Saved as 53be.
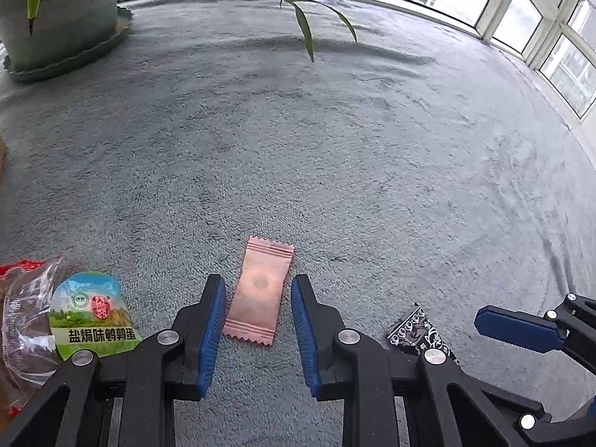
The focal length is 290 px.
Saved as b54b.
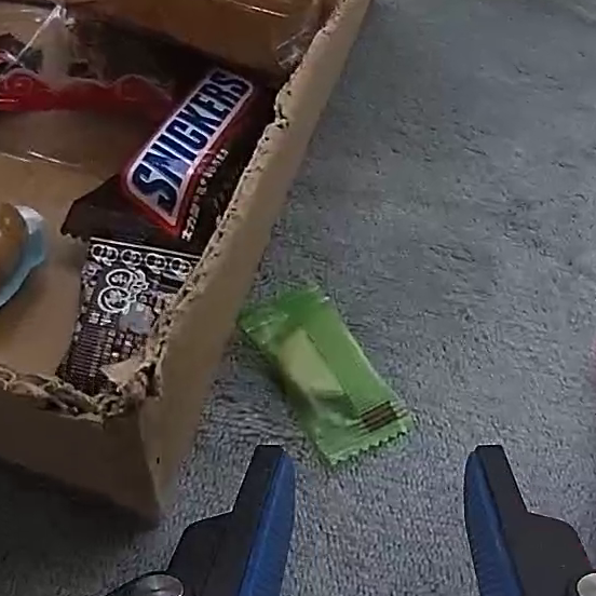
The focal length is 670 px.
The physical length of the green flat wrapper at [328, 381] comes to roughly 5 cm.
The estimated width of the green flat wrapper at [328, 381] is 2 cm.
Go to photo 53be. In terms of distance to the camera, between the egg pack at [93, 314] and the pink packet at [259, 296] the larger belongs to the pink packet.
